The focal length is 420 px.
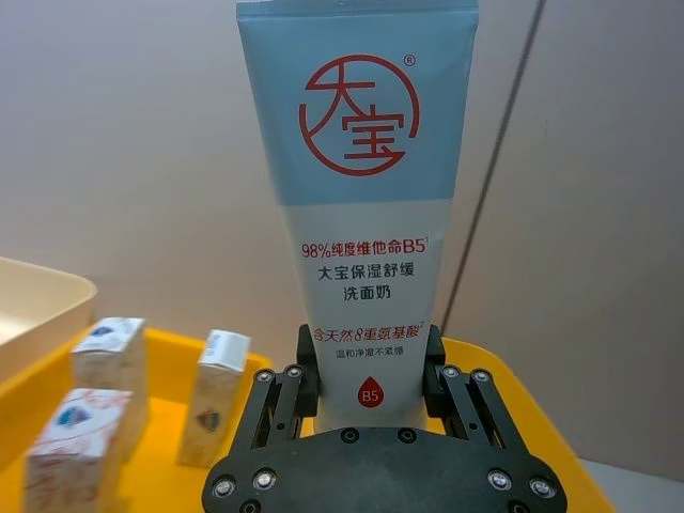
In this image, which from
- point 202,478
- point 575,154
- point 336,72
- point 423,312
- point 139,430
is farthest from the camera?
point 575,154

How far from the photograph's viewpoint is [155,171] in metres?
0.450

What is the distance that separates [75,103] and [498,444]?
1.651 ft

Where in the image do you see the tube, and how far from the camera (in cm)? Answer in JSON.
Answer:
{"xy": [361, 215], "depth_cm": 12.1}

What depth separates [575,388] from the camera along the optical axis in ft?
1.571

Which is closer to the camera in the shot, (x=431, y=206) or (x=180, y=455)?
(x=431, y=206)

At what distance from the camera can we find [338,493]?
0.104 metres

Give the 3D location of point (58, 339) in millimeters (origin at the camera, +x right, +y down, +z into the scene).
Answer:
(-276, 80, 402)

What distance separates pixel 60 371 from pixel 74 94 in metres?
0.283

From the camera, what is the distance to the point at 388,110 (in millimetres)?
103

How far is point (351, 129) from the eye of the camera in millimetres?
106

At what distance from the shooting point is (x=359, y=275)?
0.136 m

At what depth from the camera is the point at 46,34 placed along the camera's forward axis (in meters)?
0.424

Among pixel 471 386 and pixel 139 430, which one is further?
pixel 139 430

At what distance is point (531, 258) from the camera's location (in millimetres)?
449

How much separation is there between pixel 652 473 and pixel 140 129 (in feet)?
2.313

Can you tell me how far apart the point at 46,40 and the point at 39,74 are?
0.035 meters

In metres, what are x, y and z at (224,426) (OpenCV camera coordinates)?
(-0.097, 0.140, 0.342)
